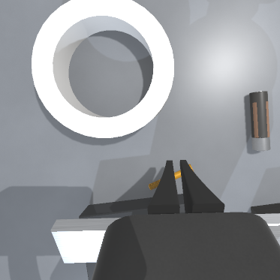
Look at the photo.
Question: Which has the larger distance to the camera, the spot at <33, 181> or the battery located at <260, 121>? Format: JSON
Answer: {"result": "spot at <33, 181>"}

Question: Camera distance of the spot at <239, 56> in cm? Format: JSON
Answer: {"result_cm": 15.2}

Question: Quick one: depth of the spot at <227, 109> in cm? Format: JSON
Answer: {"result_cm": 15.9}

